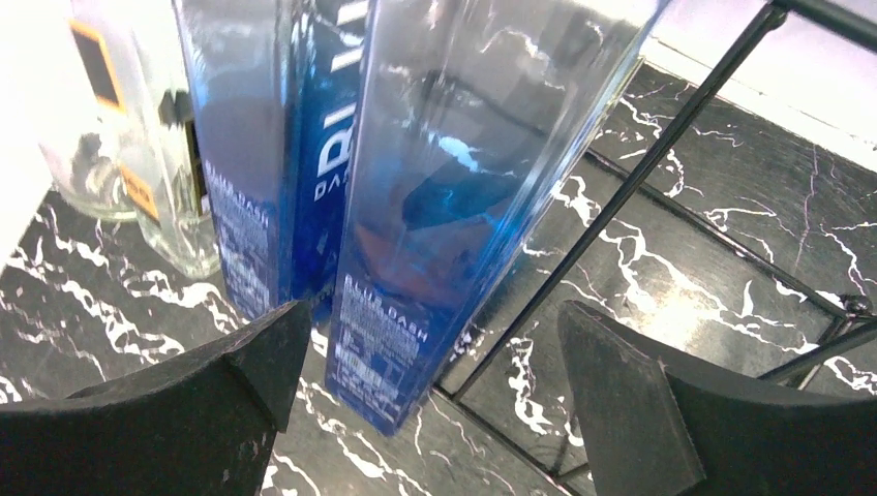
fingertips to the bottle located at (507, 107) under 1 inch?
A. No
B. Yes
A
